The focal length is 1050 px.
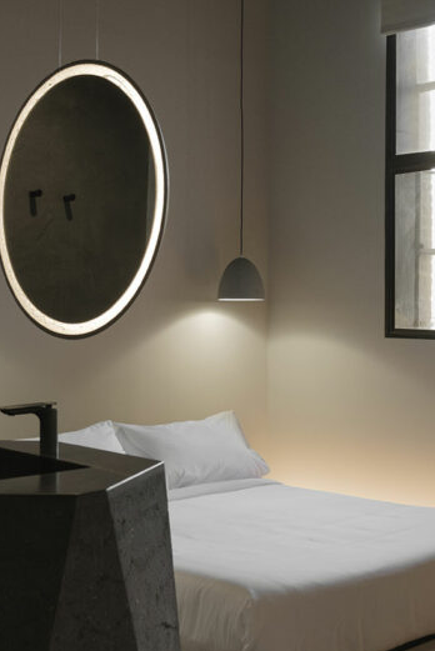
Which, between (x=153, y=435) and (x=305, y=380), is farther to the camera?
(x=305, y=380)

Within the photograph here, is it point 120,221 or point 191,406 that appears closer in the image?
point 120,221

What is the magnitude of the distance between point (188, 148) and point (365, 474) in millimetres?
2101

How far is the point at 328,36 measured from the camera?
20.1ft

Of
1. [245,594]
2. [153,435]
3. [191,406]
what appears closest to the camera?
[245,594]

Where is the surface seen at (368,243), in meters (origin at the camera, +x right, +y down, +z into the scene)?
(0.84, -0.46, 5.94)

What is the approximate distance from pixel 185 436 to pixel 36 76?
6.37 ft

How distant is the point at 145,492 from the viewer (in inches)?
82.5

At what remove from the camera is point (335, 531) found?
13.2ft

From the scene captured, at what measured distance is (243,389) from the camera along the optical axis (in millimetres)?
6320

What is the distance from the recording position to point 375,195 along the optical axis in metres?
5.91

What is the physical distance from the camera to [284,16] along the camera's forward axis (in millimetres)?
6349

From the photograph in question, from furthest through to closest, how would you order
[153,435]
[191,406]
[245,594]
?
[191,406]
[153,435]
[245,594]

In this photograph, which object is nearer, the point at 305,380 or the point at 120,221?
the point at 120,221

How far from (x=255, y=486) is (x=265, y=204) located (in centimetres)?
206

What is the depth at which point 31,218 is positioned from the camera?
3.11 meters

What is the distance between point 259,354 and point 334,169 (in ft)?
3.94

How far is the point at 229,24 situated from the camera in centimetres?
618

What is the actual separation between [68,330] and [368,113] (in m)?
3.29

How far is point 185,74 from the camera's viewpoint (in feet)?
19.4

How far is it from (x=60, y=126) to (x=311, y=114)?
3305 millimetres

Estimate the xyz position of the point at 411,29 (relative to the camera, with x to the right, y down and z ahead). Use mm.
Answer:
(1033, -1584, 5670)

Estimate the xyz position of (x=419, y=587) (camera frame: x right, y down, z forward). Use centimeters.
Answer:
(68, 90, 364)
